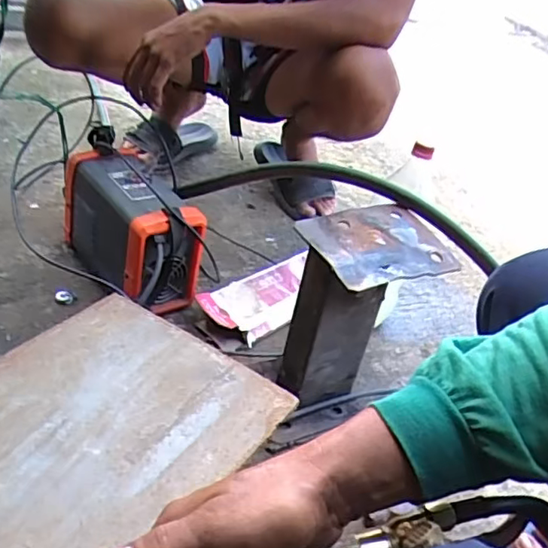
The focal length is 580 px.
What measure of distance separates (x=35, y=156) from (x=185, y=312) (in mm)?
678

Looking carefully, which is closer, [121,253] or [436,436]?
[436,436]

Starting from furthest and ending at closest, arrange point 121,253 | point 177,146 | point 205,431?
point 177,146 → point 121,253 → point 205,431

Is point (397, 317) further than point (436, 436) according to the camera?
Yes

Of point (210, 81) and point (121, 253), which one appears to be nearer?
point (121, 253)

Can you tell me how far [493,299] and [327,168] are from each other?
0.361m

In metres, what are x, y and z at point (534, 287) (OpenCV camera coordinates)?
(0.213, 0.011, 0.475)

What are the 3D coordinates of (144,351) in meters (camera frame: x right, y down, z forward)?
(-0.139, 0.082, 0.619)

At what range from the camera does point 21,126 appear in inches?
57.50

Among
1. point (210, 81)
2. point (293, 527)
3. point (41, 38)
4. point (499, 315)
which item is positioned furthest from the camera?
point (210, 81)

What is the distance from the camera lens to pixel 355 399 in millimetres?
801

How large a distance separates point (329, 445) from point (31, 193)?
1032mm

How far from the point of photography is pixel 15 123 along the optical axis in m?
1.465

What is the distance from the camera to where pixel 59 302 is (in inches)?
34.99

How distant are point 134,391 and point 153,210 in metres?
0.322

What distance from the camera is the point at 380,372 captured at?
0.889m

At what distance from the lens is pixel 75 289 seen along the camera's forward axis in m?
0.905

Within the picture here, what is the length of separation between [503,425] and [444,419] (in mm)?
32

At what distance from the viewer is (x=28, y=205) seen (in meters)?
1.123

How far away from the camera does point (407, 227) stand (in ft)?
2.404

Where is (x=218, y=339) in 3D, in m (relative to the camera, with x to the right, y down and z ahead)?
(-0.081, 0.096, 0.849)

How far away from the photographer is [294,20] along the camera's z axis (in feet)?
2.701

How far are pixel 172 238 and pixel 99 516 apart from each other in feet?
1.430
